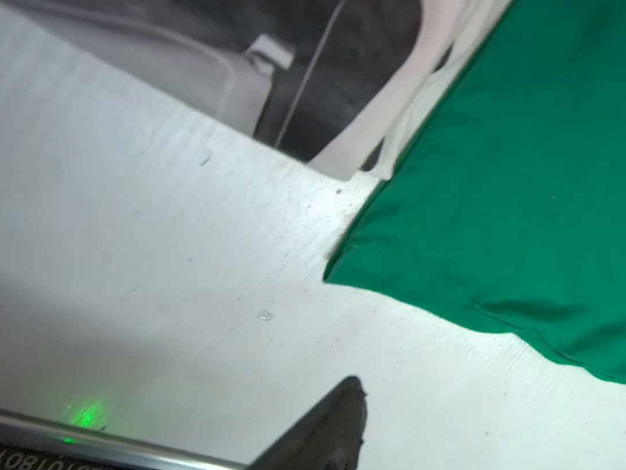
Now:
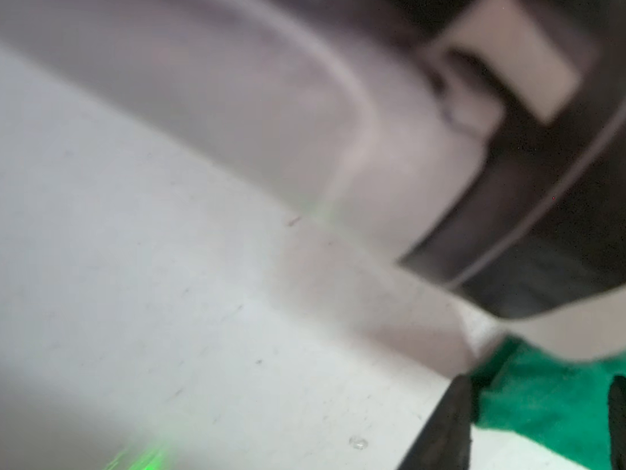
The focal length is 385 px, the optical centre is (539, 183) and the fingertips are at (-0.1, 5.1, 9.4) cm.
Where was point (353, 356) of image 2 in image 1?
[253, 248]
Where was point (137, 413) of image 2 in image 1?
[105, 309]
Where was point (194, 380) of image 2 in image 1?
[145, 278]
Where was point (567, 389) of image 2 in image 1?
[395, 250]
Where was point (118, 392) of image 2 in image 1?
[91, 293]
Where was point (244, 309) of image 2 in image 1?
[177, 223]
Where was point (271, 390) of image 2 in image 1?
[199, 280]
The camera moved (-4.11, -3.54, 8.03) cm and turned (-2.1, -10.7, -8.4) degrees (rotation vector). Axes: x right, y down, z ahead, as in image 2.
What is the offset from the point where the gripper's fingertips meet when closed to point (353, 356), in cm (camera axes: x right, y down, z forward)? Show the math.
In image 1: (253, 248)
Lens distortion: small
With the camera's turn undone = (253, 248) rotated by (2.1, 10.7, 8.4) degrees = (348, 195)
Parallax in y = 195 - 356 = -161 px
Pixels from centre = 195 - 183 = 12 px
Depth = (focal length * move down - pixels from centre * move ahead) / parallax = (385 * (-3.54) - 12 * 8.03) / (-161) = (-1362.9 - 96.36) / (-161) = -1459.26 / (-161) = 9.1 cm
Right of the camera ≈ -4.4 cm
Down from the camera ≈ 3.8 cm
Offset = (right, down, depth) - fingertips = (-4.4, 3.8, 9.1) - (-0.1, 5.1, 9.4) = (-4.3, -1.3, -0.3) cm
Between the fingers? maybe
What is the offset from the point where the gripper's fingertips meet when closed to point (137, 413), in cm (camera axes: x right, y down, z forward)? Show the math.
In image 1: (105, 309)
Lens distortion: small
With the camera's turn undone = (105, 309) rotated by (2.1, 10.7, 8.4) degrees = (234, 226)
Parallax in y = 226 - 413 = -187 px
Pixels from centre = 226 - 183 = 43 px
Depth = (focal length * move down - pixels from centre * move ahead) / parallax = (385 * (-3.54) - 43 * 8.03) / (-187) = (-1362.9 - 345.29) / (-187) = -1708.19 / (-187) = 9.1 cm
Right of the camera ≈ -9.5 cm
Down from the camera ≈ 5.1 cm
Offset = (right, down, depth) - fingertips = (-9.5, 5.1, 9.1) - (-0.1, 5.1, 9.4) = (-9.4, 0.0, -0.3) cm
Between the fingers? no
